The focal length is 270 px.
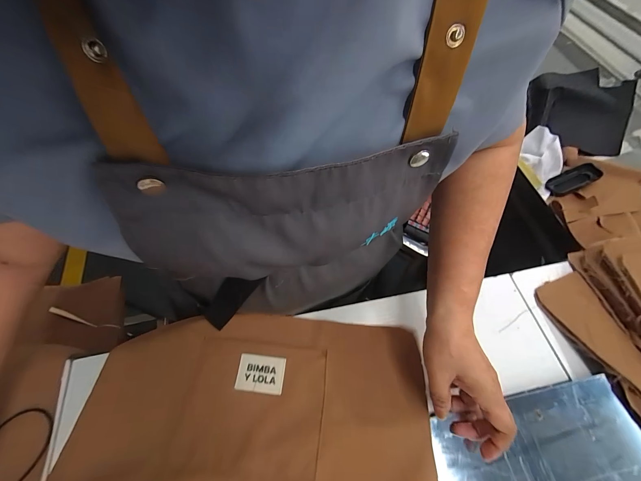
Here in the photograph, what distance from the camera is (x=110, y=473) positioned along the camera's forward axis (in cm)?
28.5

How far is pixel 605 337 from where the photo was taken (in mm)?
352

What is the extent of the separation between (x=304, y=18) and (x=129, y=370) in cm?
42.4

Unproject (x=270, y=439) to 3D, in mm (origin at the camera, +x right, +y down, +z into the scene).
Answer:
(-57, 226, 306)

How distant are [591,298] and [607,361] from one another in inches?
3.61

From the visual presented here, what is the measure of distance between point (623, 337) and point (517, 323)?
119 mm

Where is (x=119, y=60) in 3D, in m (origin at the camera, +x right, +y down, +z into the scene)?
(-0.104, -0.093, 0.140)

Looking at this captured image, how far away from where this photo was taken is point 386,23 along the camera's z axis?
0.152 meters

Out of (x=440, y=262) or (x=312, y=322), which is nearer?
(x=440, y=262)

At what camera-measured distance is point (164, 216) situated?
0.175 meters

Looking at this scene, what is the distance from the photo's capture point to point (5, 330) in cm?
26.1

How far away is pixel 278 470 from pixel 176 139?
33.1 cm

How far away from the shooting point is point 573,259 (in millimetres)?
434

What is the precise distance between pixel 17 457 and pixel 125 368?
12.9 centimetres

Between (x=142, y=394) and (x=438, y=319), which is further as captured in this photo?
(x=142, y=394)

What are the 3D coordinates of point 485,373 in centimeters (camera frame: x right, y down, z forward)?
(16.2, 13.1, 26.6)

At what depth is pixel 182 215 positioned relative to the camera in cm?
17.7

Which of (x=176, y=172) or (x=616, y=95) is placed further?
(x=616, y=95)

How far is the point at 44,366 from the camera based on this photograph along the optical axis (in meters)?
0.372

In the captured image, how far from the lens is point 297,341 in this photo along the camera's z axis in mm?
367

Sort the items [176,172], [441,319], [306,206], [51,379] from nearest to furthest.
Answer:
1. [176,172]
2. [306,206]
3. [441,319]
4. [51,379]

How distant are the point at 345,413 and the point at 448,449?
0.396ft

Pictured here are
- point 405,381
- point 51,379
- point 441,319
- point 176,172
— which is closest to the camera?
point 176,172
